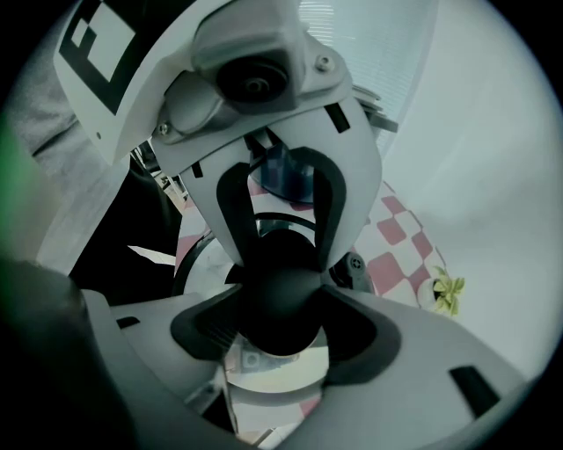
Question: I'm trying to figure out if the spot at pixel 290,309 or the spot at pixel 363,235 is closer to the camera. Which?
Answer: spot at pixel 290,309

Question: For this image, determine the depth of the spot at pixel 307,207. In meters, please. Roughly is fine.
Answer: 0.27

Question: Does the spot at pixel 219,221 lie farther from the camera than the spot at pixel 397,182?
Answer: No.

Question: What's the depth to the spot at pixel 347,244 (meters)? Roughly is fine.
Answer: 0.08

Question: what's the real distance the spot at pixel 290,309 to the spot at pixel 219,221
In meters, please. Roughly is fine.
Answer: 0.07

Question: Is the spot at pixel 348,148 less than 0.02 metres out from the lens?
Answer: No.

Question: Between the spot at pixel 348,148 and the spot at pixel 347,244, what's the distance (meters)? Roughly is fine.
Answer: 0.06

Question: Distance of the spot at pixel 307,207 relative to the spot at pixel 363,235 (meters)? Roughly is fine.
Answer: 0.13

